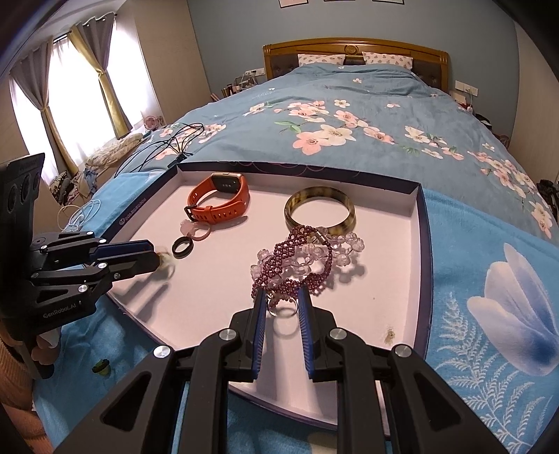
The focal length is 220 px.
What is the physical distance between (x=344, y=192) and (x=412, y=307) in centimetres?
11.9

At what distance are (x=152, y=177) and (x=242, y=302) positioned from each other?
308 millimetres

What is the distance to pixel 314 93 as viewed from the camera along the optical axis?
731 mm

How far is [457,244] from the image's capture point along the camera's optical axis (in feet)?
0.451

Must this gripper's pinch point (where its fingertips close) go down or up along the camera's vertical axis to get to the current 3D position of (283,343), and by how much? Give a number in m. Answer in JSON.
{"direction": "down", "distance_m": 0.025}

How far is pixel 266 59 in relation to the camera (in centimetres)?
163.1

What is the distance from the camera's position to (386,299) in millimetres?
127

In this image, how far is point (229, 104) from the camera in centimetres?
98.9

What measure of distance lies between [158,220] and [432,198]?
30.3 centimetres

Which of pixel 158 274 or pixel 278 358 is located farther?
pixel 158 274

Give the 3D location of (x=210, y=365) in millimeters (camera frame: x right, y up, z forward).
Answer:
(-23, -41, 60)

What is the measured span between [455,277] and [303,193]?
0.155 m

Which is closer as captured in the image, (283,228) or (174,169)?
(283,228)

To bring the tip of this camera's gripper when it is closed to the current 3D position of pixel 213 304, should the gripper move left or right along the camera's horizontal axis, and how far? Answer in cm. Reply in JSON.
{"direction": "left", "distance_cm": 4.9}

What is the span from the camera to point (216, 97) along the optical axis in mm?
2262

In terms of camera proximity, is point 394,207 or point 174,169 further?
point 174,169

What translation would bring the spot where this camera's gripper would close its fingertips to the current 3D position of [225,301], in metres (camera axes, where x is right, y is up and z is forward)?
(-0.040, -0.006, 0.017)

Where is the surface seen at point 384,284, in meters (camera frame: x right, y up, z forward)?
(0.072, -0.029, 0.134)

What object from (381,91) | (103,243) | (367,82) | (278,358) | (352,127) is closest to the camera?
(278,358)

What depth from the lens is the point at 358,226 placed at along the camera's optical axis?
0.565 ft

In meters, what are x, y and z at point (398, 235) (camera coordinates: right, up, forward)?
(0.098, 0.006, 0.160)

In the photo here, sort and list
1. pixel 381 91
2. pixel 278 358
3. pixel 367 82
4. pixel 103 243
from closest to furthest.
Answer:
1. pixel 278 358
2. pixel 103 243
3. pixel 381 91
4. pixel 367 82

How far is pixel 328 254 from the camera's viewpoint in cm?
14.2

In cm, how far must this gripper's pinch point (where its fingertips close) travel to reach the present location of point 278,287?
1.4

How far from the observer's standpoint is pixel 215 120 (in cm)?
86.0

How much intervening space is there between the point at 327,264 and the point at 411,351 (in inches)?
3.49

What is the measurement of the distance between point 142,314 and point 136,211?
139 millimetres
